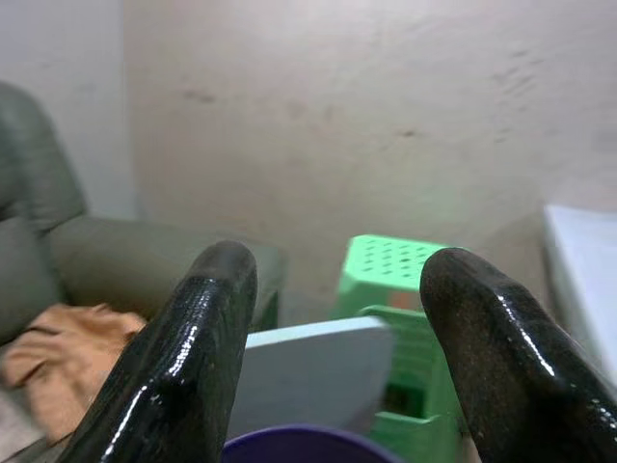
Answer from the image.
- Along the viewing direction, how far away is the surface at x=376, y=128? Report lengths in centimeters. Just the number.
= 101.1
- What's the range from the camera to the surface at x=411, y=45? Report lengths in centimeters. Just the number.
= 92.3
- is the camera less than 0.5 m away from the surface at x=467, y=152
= nope
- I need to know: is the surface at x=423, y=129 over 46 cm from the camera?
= yep
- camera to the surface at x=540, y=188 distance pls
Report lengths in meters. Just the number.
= 0.905
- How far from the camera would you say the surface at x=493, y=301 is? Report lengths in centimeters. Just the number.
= 7.1
